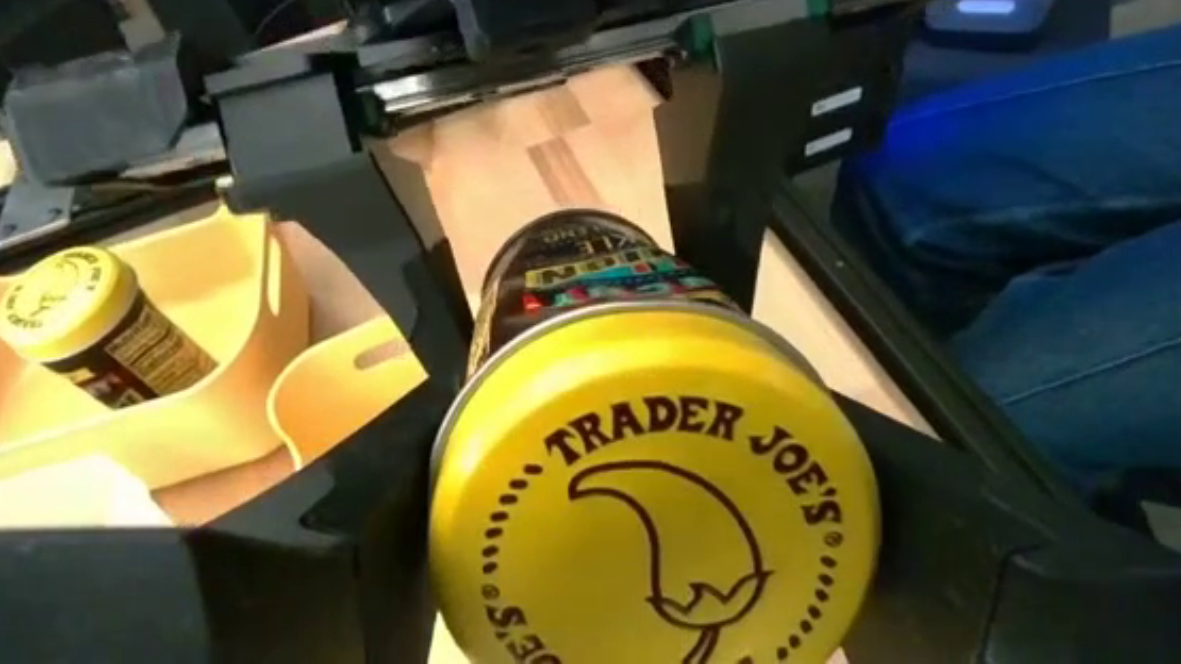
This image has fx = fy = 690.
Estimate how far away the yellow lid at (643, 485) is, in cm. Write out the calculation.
Actual span ≈ 4.5 cm
Edge pixels: (435, 485), (875, 485)
Apparent span = 875 - 435 = 440 px
Distance = focal length * actual span / apparent span = 690 * 4.5 / 440 = 7.1 cm
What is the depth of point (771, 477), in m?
0.069
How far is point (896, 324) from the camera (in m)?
0.316
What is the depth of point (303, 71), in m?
0.121
